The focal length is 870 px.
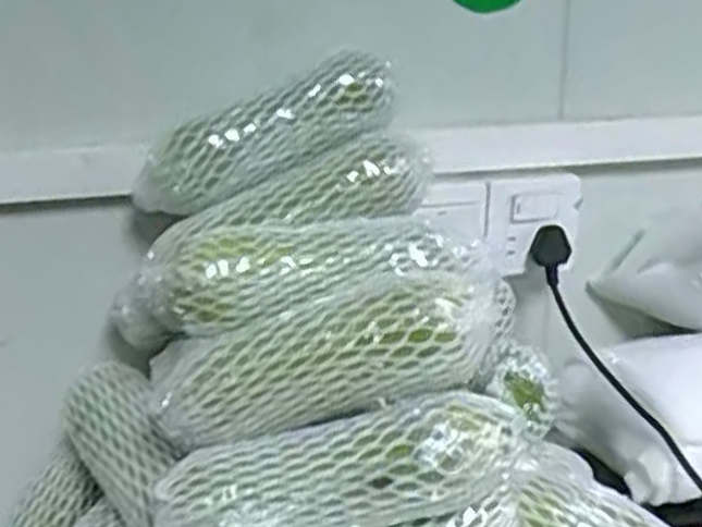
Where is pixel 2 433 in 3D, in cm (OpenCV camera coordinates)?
(-41.9, 20.5, 102.8)

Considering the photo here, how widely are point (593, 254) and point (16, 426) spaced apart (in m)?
0.690

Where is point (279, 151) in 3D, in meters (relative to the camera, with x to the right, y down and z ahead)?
(-0.055, -0.086, 0.666)

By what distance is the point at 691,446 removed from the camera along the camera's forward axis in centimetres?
67.9

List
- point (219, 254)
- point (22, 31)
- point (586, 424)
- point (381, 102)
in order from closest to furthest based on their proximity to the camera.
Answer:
point (219, 254), point (22, 31), point (381, 102), point (586, 424)

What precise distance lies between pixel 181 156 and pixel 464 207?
0.813 ft

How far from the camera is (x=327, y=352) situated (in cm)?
51.8

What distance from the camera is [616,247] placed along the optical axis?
0.847 metres

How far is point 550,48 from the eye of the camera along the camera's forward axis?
791 millimetres

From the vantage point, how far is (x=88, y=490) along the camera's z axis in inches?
27.18

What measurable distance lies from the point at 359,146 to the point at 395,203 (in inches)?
1.98

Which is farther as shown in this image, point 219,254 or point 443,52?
point 443,52

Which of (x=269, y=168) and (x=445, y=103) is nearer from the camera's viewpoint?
(x=269, y=168)

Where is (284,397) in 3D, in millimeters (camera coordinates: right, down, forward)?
(-40, 81, 519)

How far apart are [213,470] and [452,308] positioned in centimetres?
17.1

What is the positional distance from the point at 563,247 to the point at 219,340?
360 millimetres

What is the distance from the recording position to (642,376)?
0.747 m

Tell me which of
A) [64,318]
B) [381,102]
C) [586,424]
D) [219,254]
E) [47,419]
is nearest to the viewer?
[219,254]

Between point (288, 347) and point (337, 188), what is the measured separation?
164 millimetres

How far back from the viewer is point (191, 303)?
551 mm

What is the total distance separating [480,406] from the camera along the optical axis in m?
0.515

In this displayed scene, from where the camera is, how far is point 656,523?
0.579 meters

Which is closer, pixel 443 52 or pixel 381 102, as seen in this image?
pixel 381 102
